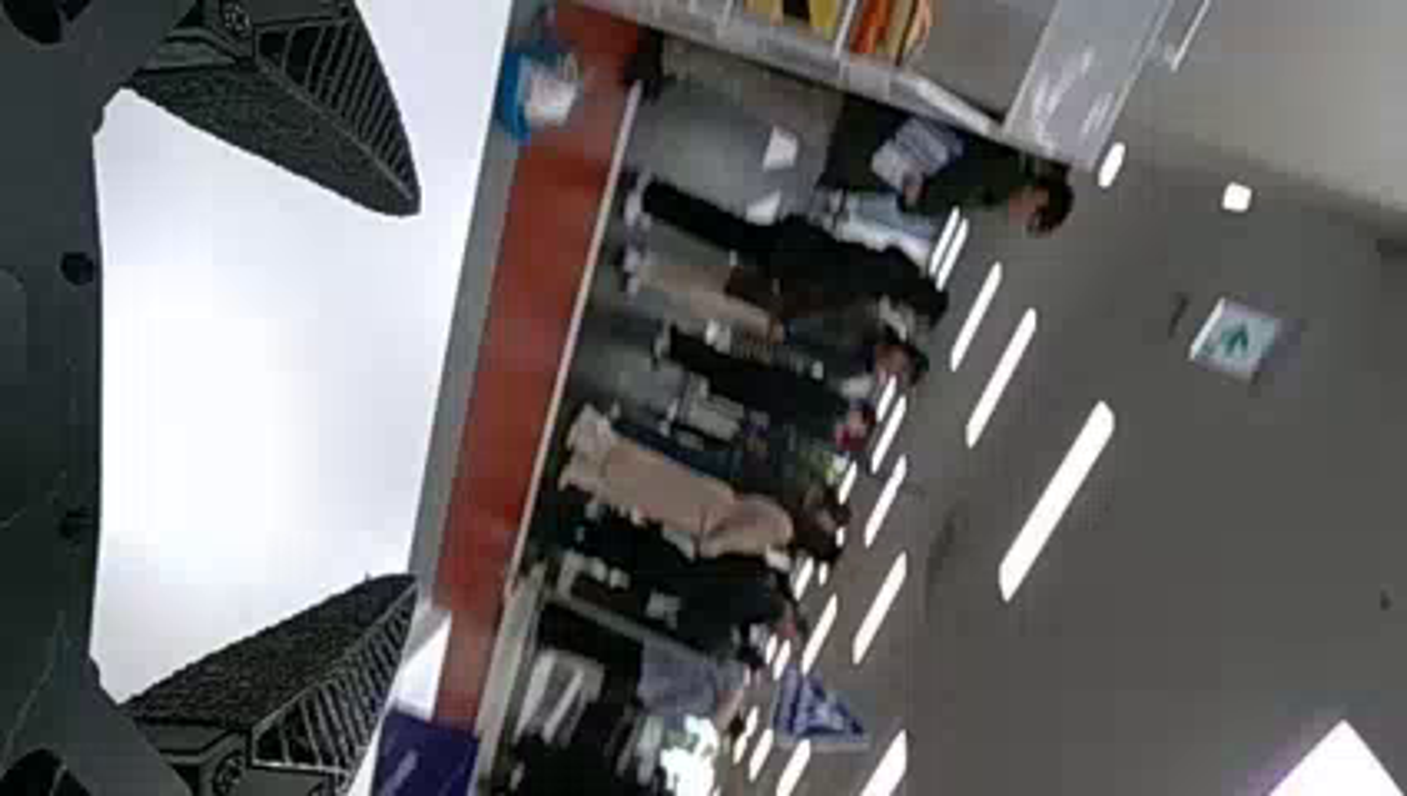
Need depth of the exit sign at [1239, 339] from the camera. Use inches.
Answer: The camera is 107.2 inches from the exit sign at [1239, 339].
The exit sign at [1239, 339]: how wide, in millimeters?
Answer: Close to 253 millimeters.
